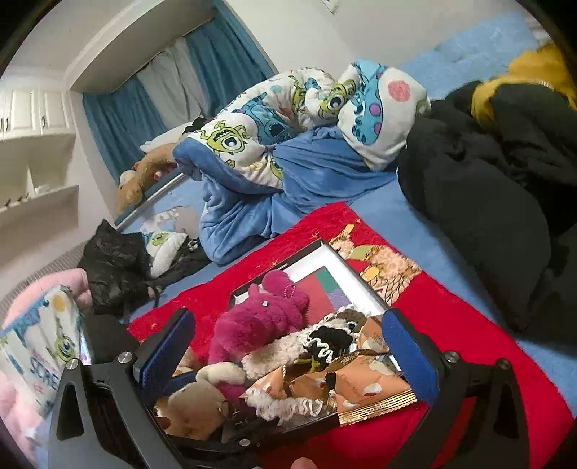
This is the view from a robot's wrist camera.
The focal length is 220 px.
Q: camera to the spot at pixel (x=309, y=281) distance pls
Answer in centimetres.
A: 36.8 cm.
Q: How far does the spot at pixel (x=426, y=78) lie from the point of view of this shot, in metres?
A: 0.568 m.
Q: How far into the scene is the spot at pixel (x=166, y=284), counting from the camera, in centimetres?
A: 96.7 cm.
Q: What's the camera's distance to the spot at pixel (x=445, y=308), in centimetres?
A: 18.3 cm.
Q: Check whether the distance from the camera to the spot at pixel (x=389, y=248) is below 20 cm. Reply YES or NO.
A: NO.
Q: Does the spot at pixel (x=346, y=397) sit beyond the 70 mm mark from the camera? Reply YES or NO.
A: YES.
